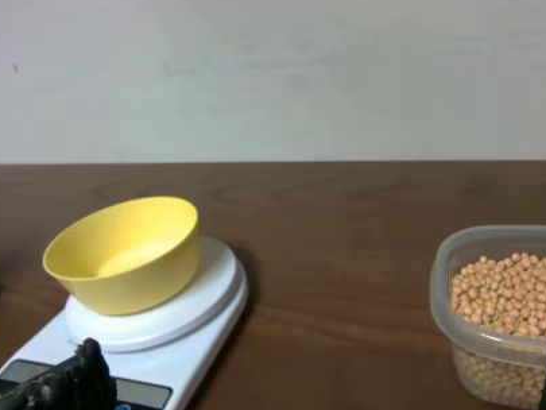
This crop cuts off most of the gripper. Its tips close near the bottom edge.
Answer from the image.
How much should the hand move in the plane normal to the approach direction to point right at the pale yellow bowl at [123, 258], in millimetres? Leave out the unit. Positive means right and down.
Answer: (-174, 109)
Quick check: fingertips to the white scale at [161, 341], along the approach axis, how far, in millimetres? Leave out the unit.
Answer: 174
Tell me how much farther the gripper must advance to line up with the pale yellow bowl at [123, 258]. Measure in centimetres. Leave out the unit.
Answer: 26.4
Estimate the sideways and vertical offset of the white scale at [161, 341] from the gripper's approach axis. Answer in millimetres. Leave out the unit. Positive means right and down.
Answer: (-113, 127)
